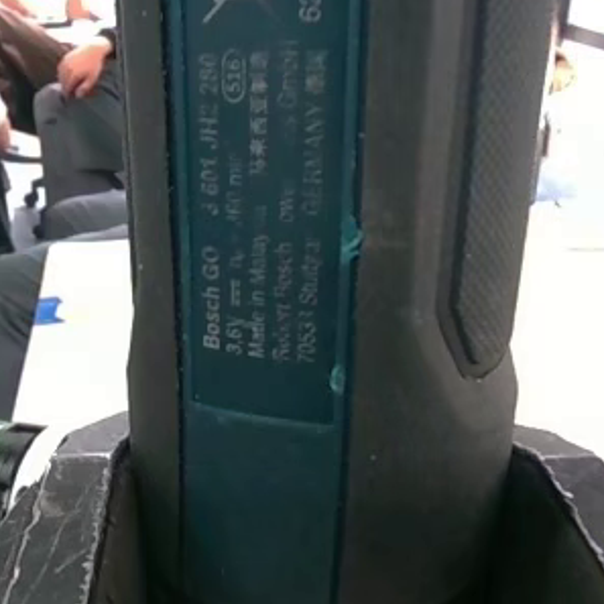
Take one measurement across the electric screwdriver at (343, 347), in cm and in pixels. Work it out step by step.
Actual size: about 3.2 cm
Edges: (133, 347), (507, 347)
Size in pixels = 507 - 133 = 374 px
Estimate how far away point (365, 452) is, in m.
0.066
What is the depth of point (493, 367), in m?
0.068
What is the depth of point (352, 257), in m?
0.061
